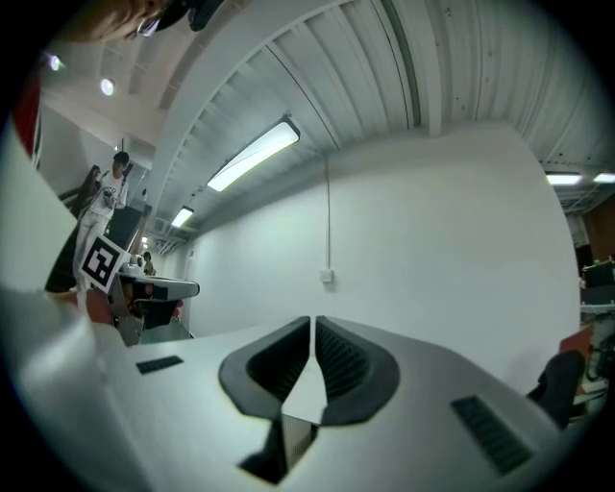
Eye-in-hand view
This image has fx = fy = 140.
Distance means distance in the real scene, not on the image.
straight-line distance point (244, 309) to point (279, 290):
0.57 meters
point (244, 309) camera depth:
1.41 meters
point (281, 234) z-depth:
1.40 meters
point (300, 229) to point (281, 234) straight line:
0.23 meters
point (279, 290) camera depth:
1.23 meters
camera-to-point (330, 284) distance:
1.00 meters
